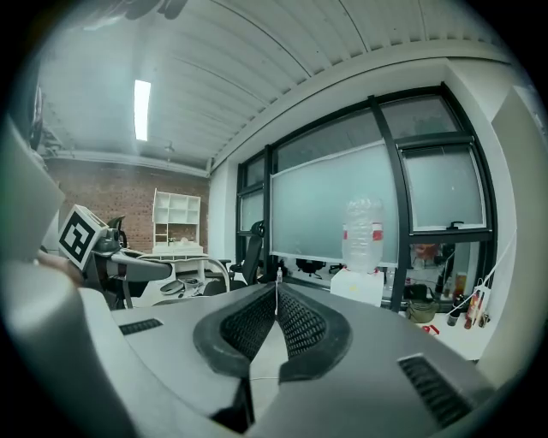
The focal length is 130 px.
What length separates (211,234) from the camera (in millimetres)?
2869

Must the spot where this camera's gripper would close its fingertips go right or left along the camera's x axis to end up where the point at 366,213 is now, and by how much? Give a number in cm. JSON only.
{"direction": "right", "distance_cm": 49.7}

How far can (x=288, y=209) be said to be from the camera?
183.2 centimetres

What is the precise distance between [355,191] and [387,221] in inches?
17.52

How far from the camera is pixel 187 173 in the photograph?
270.8 cm

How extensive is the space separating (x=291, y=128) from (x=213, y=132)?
4.763ft

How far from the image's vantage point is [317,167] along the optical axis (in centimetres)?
154.6

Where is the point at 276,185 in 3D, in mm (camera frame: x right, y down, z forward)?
(-3, -542, 2018)

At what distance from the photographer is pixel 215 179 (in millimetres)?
2984

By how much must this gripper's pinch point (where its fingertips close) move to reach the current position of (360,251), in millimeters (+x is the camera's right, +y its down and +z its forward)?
(494, 134, 557)

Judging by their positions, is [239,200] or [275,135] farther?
[239,200]

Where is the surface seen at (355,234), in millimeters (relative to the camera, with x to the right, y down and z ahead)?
(455, 91, 678)

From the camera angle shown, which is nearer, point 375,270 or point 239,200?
point 375,270

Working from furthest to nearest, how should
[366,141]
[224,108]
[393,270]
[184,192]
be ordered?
[184,192] > [224,108] > [366,141] > [393,270]

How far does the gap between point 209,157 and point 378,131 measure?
3.38 m

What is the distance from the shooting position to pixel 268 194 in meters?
2.03

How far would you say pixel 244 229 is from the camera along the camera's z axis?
250.3 cm

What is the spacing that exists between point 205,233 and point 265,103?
3.05 m

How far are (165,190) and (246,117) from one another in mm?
2413

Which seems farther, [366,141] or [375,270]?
[366,141]

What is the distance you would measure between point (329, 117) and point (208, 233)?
3.40 metres

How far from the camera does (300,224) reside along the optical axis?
5.511 ft

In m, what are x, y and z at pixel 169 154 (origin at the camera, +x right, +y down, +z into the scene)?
(-2.486, -1.491, 2.270)

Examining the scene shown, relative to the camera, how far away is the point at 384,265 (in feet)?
3.20

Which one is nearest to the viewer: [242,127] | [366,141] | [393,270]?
[393,270]

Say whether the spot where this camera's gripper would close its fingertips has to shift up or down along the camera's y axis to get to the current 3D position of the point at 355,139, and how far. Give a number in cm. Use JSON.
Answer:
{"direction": "up", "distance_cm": 98.0}

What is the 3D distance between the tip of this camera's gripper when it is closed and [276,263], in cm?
197.7
